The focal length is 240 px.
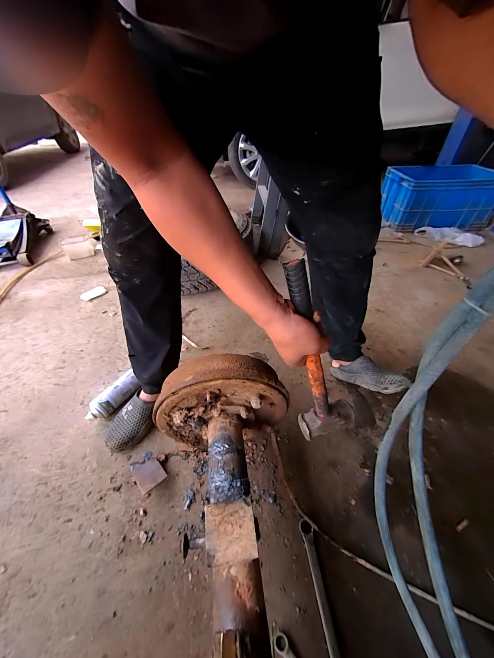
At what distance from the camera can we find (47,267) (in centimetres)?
134.5

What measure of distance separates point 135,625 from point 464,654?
0.523 metres

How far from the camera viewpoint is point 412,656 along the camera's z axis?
0.401 metres

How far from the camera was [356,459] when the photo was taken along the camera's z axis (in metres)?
0.637

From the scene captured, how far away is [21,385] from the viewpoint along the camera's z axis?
82.2cm

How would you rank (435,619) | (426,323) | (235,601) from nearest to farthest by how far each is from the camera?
(235,601) < (435,619) < (426,323)

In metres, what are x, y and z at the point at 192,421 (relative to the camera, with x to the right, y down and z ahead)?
(-0.118, 0.201, 0.520)

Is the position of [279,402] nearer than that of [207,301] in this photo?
Yes

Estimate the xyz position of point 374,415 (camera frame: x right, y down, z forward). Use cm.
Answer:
(38.1, 26.0, 71.9)

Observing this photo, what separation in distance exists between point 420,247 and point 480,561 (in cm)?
155.9

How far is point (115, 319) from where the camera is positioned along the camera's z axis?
1.041 meters

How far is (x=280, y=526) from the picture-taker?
54.3 cm

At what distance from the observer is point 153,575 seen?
0.489 metres

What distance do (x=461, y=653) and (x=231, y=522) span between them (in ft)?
1.128

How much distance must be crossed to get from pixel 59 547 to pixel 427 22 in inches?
41.02

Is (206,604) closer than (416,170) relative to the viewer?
Yes

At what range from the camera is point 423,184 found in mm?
1454

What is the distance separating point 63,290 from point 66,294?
33mm

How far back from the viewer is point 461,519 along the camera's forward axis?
0.530m

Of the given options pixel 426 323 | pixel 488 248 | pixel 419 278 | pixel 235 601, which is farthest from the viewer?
pixel 488 248

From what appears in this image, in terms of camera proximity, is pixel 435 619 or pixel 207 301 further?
pixel 207 301

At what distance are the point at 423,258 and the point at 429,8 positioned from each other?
127.2 cm

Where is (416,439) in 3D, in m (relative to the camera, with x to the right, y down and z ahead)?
(0.261, 0.170, 0.369)
